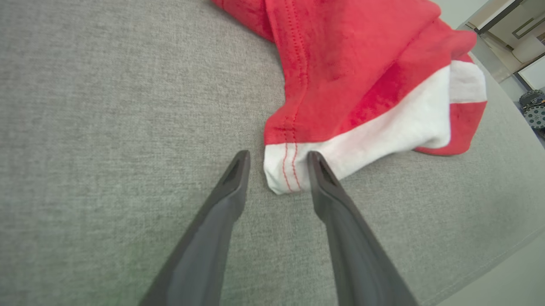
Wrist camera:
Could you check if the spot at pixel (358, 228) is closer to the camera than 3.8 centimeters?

no

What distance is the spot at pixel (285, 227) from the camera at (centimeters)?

Looks like 10.7 centimeters.

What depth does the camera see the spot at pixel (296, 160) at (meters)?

Somewhere near 0.107 meters.

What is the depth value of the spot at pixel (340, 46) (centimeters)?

Close to 11.8 centimeters.

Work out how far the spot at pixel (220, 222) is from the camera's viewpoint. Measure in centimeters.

The camera is 7.1 centimeters from the spot at pixel (220, 222).

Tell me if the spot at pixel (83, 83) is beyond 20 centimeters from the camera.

no

